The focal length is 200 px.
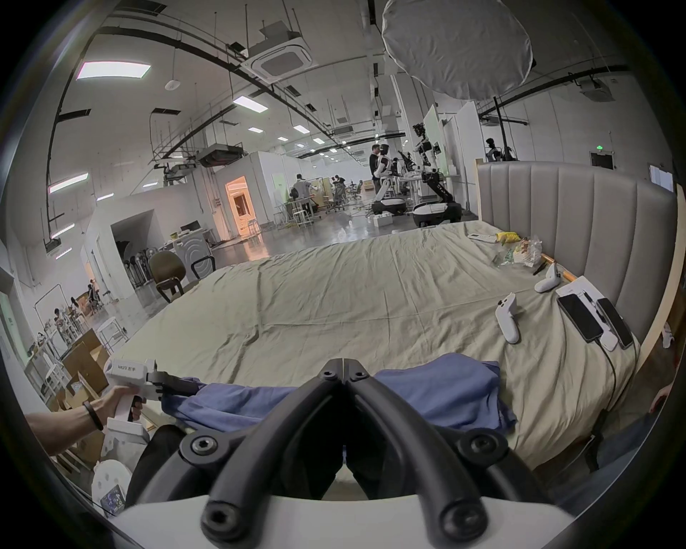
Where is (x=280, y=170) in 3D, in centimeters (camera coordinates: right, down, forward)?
(-255.1, -425.6, 732.8)

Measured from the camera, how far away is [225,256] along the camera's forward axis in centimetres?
486.7

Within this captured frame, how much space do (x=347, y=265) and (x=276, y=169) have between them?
25.952 feet

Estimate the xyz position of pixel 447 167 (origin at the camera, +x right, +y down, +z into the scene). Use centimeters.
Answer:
(188.3, -195.0, 303.4)

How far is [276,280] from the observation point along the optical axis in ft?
2.947

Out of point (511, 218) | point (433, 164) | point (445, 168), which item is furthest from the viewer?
point (445, 168)

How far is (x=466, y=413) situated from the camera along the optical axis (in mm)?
207

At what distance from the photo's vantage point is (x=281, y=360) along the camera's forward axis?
435 millimetres

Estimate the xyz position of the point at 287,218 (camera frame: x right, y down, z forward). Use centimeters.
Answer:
(-203.0, -205.6, 702.5)

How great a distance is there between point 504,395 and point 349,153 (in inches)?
319.08

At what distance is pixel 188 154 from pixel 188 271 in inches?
263.72

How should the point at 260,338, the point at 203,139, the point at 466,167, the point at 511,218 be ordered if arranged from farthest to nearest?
the point at 203,139 > the point at 466,167 > the point at 511,218 > the point at 260,338

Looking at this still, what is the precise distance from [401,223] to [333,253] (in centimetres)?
273.5

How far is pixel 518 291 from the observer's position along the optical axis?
428 mm

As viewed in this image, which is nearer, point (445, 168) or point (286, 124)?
point (445, 168)

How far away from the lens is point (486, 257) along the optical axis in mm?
631

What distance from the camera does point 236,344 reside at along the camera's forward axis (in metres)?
0.510

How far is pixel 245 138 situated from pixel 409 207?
6.900 m

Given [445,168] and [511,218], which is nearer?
[511,218]

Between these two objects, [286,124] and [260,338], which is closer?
[260,338]

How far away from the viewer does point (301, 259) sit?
1108mm

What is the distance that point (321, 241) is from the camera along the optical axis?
3679 mm

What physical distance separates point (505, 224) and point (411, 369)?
911 millimetres
